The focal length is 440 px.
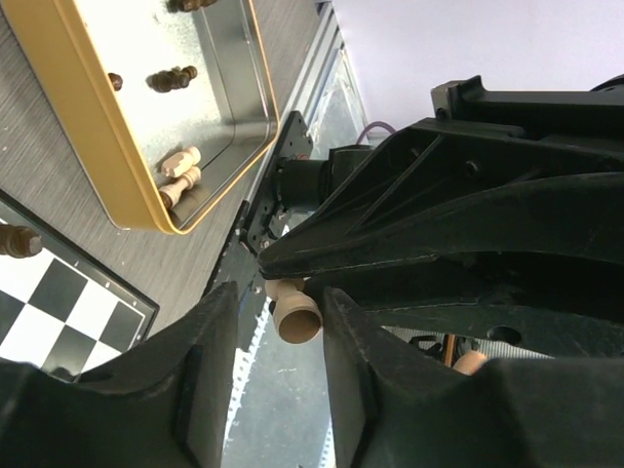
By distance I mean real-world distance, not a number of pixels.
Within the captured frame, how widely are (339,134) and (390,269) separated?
0.596 meters

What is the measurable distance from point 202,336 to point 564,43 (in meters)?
0.718

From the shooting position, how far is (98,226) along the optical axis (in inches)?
12.37

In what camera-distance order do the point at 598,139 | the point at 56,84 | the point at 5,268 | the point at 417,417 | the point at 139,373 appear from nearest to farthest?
the point at 417,417
the point at 139,373
the point at 598,139
the point at 5,268
the point at 56,84

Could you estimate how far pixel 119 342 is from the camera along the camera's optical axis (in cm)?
32.1

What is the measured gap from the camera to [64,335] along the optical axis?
27.7cm

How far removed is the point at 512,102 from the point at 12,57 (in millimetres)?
269

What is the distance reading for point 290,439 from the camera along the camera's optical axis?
0.644 metres

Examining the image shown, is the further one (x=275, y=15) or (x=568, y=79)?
(x=568, y=79)

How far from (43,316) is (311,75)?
0.482 m

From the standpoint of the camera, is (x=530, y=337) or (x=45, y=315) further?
(x=45, y=315)

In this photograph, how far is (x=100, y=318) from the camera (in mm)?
302

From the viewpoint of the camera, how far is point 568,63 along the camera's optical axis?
0.656 meters

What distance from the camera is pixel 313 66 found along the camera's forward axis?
63.0 centimetres

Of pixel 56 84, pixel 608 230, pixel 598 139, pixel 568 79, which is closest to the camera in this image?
pixel 608 230

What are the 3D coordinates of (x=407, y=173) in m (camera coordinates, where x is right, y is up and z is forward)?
(0.033, 0.021, 0.154)

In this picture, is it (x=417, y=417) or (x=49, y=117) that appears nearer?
(x=417, y=417)

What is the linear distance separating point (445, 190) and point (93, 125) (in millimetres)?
222

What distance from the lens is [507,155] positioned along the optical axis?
0.135 m

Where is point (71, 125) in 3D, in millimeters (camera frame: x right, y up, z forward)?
(-156, 70, 277)

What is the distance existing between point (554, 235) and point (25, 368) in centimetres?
11.7

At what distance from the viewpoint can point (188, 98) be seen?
0.389 m

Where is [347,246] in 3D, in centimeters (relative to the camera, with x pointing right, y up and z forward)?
(1.1, -0.4, 14.4)
